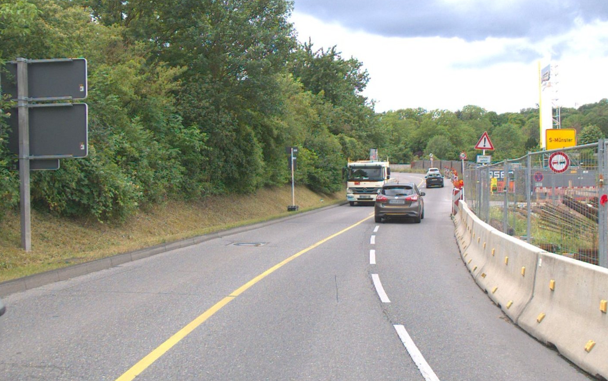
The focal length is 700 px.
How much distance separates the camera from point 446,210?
1372 inches

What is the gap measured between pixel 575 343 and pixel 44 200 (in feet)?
42.1

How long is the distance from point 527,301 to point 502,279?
5.66 feet

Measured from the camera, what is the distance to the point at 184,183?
24727mm

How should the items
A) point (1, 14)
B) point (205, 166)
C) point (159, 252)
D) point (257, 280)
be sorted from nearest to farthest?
point (257, 280)
point (1, 14)
point (159, 252)
point (205, 166)

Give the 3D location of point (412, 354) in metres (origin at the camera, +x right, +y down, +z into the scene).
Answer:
(1.01, 1.45, 6.55)

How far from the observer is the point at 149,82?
24.9 meters

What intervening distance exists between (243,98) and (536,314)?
22.1 m

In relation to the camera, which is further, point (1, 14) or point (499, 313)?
point (1, 14)

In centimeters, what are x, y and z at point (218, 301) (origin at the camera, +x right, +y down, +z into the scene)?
(-113, 139, 923)

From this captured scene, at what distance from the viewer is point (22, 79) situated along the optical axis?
13.4m

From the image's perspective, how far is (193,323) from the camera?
25.3 feet

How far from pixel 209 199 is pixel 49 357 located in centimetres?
2089

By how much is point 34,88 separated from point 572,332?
1095 centimetres

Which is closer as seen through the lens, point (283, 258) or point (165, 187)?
point (283, 258)

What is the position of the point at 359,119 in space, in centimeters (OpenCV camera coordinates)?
(504, -610, 6334)

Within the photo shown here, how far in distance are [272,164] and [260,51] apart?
1052 centimetres

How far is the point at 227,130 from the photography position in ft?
83.2

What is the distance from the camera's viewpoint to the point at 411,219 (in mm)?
28660

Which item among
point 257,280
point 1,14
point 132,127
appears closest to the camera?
point 257,280

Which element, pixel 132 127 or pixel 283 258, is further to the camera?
pixel 132 127

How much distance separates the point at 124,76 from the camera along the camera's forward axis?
67.5 ft

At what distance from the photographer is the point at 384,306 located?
9.05m
